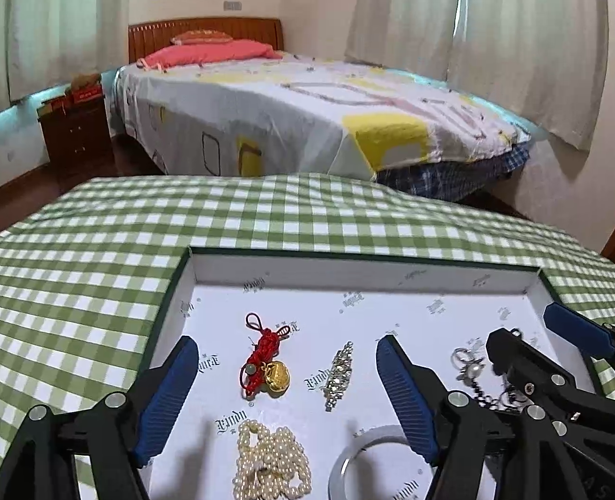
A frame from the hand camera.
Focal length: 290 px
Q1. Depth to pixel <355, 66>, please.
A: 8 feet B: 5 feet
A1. B: 5 feet

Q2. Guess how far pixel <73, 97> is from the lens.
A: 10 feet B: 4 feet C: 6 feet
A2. B: 4 feet

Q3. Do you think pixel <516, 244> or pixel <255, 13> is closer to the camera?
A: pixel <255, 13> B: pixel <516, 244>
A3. B: pixel <516, 244>

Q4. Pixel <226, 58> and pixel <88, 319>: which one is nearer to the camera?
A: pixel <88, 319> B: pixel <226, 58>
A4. A: pixel <88, 319>

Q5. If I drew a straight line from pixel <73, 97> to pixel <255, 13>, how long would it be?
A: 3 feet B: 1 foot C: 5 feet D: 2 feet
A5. C: 5 feet

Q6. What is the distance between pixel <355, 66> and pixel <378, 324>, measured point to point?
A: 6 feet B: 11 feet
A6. A: 6 feet

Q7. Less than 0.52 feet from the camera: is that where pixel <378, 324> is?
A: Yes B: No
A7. B: No

